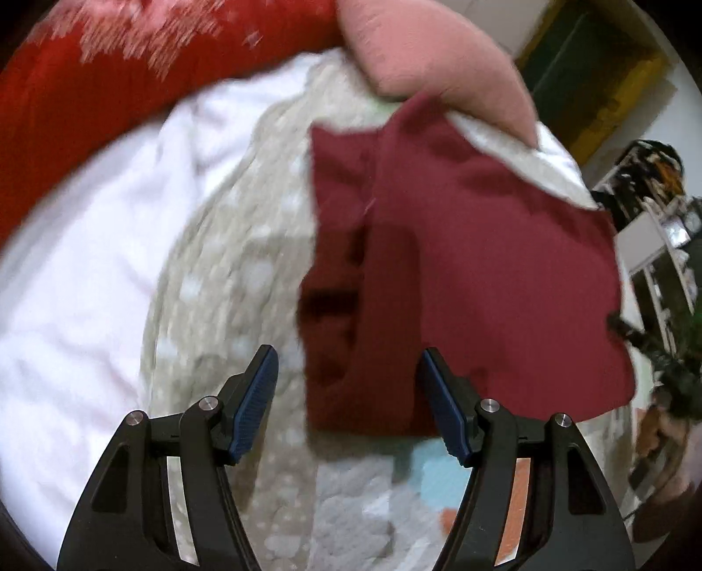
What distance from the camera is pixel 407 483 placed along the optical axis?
4.18 inches

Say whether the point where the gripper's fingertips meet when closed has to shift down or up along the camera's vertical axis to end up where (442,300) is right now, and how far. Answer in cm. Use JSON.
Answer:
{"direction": "up", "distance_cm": 2.7}

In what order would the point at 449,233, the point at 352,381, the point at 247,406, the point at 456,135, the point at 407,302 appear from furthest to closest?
the point at 456,135 → the point at 449,233 → the point at 407,302 → the point at 352,381 → the point at 247,406

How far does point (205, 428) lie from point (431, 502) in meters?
0.118

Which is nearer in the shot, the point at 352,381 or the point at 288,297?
the point at 352,381

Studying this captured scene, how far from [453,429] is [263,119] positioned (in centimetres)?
24.5

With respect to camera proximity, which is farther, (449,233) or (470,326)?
(449,233)

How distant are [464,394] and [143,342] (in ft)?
0.441

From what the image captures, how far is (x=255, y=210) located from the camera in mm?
150

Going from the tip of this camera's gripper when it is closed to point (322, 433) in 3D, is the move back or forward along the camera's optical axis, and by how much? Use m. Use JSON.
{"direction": "back", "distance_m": 0.021}

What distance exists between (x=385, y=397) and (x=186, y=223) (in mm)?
134

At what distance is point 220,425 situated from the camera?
0.222ft

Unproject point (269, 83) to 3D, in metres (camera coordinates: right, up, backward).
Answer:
(-0.094, 0.246, -0.247)

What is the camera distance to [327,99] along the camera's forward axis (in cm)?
23.8

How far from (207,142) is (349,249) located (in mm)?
147

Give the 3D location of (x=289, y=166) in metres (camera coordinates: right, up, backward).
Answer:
(-0.041, 0.086, -0.176)

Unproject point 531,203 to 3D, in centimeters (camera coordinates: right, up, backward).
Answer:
(19.6, 8.9, -22.7)

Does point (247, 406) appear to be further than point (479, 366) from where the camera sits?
No

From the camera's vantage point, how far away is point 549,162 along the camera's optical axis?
426mm

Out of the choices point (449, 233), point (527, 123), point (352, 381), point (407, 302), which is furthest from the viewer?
point (527, 123)

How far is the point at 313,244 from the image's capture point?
15.5 cm

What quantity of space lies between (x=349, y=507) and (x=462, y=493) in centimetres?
6.5

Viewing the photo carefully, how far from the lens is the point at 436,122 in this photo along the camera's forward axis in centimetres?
19.4

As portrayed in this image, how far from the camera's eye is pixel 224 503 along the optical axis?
0.132 ft

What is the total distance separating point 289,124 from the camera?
7.73 inches

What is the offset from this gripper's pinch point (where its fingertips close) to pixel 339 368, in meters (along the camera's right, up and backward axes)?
(-0.003, -0.002, 0.013)

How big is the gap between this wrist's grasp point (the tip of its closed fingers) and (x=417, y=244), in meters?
0.074
